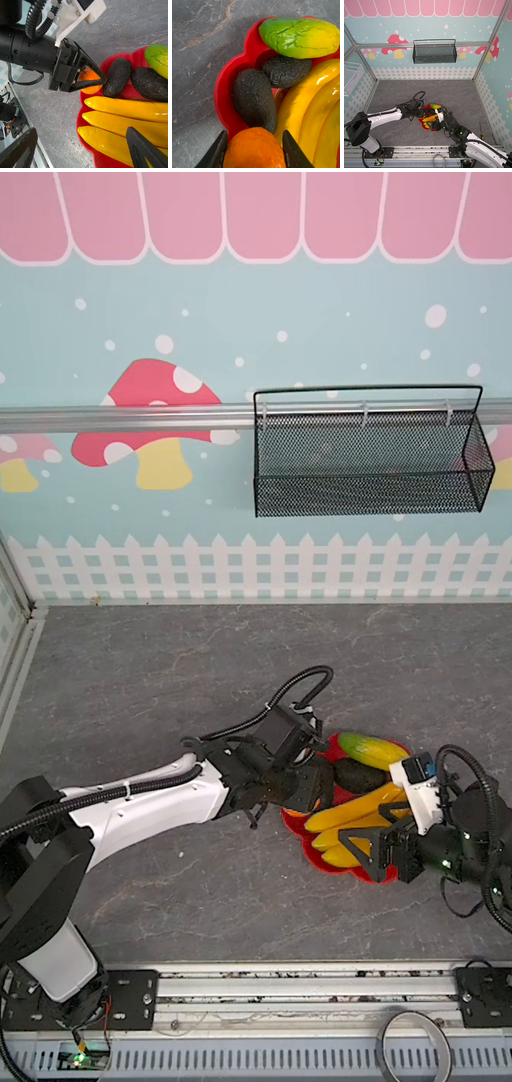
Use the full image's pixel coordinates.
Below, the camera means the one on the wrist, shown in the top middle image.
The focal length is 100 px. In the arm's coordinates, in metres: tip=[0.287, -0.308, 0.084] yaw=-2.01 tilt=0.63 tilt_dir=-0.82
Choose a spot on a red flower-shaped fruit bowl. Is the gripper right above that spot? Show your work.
Red flower-shaped fruit bowl: at (223, 93)
Going straight down, the gripper lands at: (252, 138)
Gap right in the image ≈ -0.028 m
Gap up in the image ≈ 0.040 m
Image right, in the arm's axes = (cos(yaw), sin(yaw)) = (cos(-2.01), sin(-2.01)) = (-0.425, -0.905)
Image up, in the arm's axes = (-sin(yaw), cos(yaw)) = (0.905, -0.425)
Move = gap right · image right + gap up · image up = -0.028 · (-0.425, -0.905) + 0.040 · (0.905, -0.425) = (0.048, 0.008) m
New position = tip + move = (0.287, -0.308) + (0.048, 0.008) = (0.335, -0.300) m
Distance to move = √(0.048² + 0.008²) = 0.049 m
Lined up (within 0.02 m)? 0.049 ≥ 0.02, so no
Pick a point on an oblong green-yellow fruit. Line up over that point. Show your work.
Oblong green-yellow fruit: at (300, 36)
Going straight down, the gripper lands at: (252, 138)
Gap right in the image ≈ 0.056 m
Gap up in the image ≈ 0.100 m
Image right, in the arm's axes = (cos(yaw), sin(yaw)) = (cos(-2.01), sin(-2.01)) = (-0.425, -0.905)
Image up, in the arm's axes = (-sin(yaw), cos(yaw)) = (0.905, -0.425)
Move = gap right · image right + gap up · image up = 0.056 · (-0.425, -0.905) + 0.100 · (0.905, -0.425) = (0.067, -0.093) m
New position = tip + move = (0.287, -0.308) + (0.067, -0.093) = (0.354, -0.401) m
Distance to move = √(0.067² + (-0.093)²) = 0.115 m
Lined up to begin with (within 0.02 m)? 0.115 ≥ 0.02, so no
